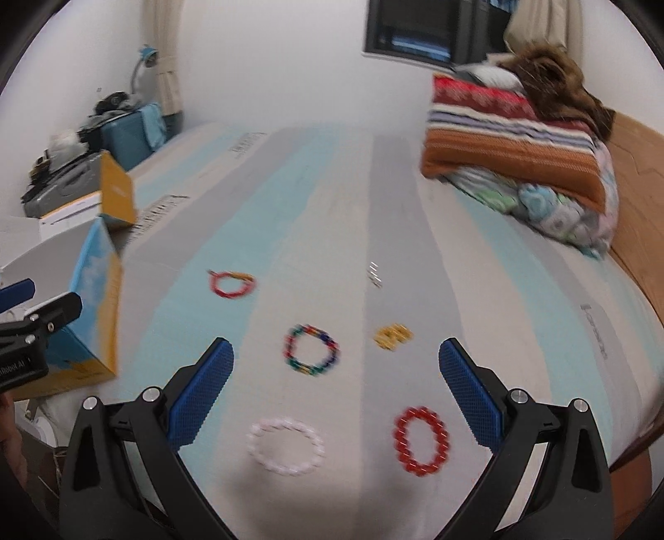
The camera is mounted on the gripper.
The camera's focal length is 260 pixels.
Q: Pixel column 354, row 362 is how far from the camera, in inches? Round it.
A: 11
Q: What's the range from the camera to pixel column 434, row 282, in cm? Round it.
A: 41
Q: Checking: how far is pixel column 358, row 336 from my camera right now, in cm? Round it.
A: 31
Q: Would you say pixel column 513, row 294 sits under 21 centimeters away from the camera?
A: nope
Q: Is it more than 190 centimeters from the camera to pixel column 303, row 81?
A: nope
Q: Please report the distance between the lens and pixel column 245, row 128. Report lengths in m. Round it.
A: 1.10
